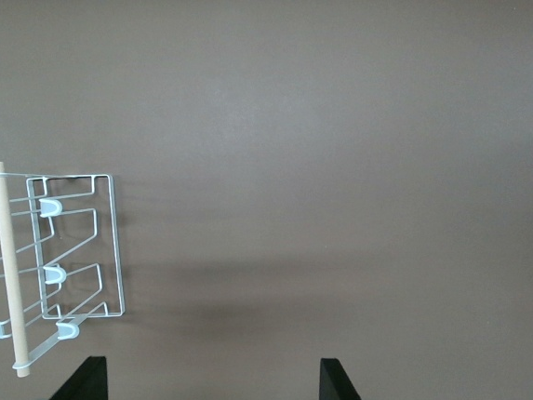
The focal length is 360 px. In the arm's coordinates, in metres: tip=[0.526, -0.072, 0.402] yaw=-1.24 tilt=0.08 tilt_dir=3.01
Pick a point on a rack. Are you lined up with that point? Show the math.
Rack: pixel (54, 270)
Where the gripper would land: (240, 226)
Offset right in the picture: about -0.216 m
Offset up in the picture: about -0.025 m
Picture right, in the arm's axes = (cos(yaw), sin(yaw)) = (cos(-1.24), sin(-1.24)) = (0.325, -0.946)
Picture up, in the arm's axes = (-sin(yaw), cos(yaw)) = (0.946, 0.325)
Move = offset right * picture right + offset up * picture up = -0.216 * (0.325, -0.946) + (-0.025) * (0.946, 0.325) = (-0.094, 0.196) m
Goal = tip + move = (0.526, -0.072) + (-0.094, 0.196) = (0.432, 0.124) m
Distance to move = sqrt((-0.094)^2 + 0.196^2) = 0.217 m
Lined up (within 0.02 m)? 0.217 >= 0.02, so no
